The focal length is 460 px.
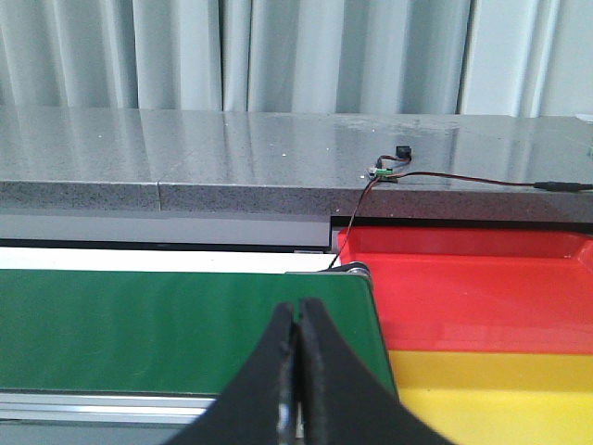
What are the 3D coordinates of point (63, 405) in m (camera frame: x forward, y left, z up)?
(0.278, 0.139, -0.117)

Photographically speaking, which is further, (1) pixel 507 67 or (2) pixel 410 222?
(1) pixel 507 67

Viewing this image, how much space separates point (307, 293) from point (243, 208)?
23.0 cm

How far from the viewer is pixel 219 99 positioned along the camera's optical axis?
1.14 meters

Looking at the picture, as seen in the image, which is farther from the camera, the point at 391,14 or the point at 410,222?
the point at 391,14

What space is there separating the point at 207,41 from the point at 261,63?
13.6cm

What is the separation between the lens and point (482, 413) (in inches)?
13.84

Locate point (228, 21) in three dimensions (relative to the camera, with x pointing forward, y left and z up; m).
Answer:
(1.074, 0.153, 0.444)

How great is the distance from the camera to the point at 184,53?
110.1 centimetres

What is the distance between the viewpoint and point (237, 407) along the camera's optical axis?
7.0 cm

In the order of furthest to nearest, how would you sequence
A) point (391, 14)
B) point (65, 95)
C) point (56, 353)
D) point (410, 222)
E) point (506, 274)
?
point (65, 95)
point (391, 14)
point (410, 222)
point (506, 274)
point (56, 353)

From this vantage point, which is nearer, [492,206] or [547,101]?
[492,206]

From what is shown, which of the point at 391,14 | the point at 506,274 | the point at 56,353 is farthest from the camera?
the point at 391,14

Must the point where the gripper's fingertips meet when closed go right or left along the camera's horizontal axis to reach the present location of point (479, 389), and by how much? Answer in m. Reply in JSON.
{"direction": "right", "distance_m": 0.148}

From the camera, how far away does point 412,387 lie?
14.77 inches

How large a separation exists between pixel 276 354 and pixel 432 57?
3.793 ft

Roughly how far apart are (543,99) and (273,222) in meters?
0.84

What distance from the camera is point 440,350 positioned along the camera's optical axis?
37.5 cm

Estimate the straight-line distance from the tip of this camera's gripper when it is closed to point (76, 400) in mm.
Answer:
225

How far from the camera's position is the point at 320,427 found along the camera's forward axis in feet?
0.21

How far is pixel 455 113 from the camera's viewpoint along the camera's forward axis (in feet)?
3.76

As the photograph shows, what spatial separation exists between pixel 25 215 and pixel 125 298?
1.113 feet

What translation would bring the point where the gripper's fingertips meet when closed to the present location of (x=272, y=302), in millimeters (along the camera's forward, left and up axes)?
(254, 20, -42)

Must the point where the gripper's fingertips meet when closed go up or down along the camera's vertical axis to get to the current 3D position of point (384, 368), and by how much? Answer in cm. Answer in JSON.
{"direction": "down", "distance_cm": 7.0}

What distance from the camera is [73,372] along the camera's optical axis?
0.29 m

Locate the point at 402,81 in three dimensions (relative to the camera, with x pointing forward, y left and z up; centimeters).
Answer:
(111.7, -26.6, 31.8)
